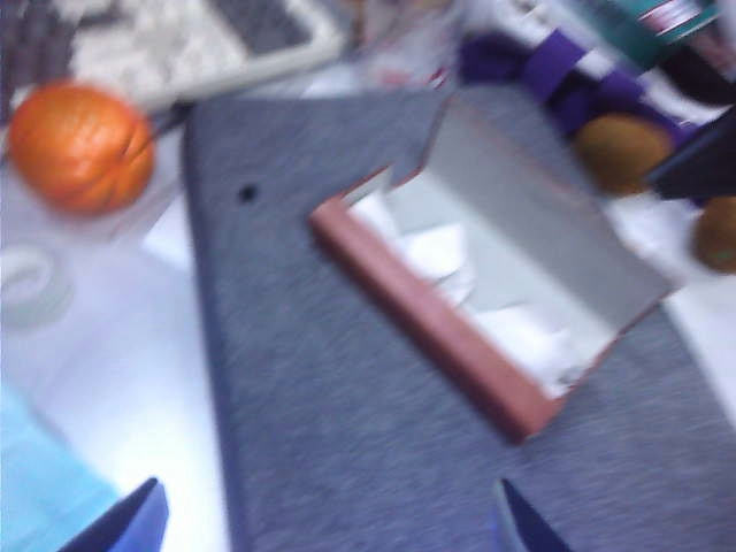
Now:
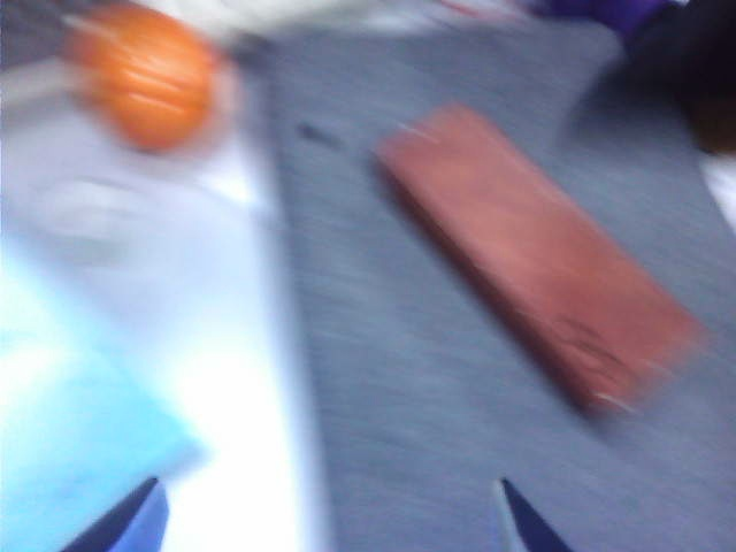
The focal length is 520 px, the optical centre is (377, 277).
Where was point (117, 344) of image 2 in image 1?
[40, 412]
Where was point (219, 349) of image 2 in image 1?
[147, 409]
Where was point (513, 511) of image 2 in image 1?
on the gripper
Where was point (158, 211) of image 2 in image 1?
[82, 272]
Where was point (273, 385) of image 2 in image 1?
[204, 443]
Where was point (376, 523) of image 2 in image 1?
out of view
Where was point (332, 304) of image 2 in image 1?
[262, 356]
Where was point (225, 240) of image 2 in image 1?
[153, 298]
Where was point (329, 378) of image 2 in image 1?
[260, 432]
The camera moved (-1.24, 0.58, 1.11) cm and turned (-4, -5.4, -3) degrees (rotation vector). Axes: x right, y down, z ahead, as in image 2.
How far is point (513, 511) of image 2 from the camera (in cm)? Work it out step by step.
Same point in image 1: it moves with the camera, so can't triangulate
Depth by eye ≈ 8.6 cm
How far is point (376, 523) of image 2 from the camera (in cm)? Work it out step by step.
Same point in image 1: out of view, so can't triangulate
Depth by eye ≈ 22.1 cm
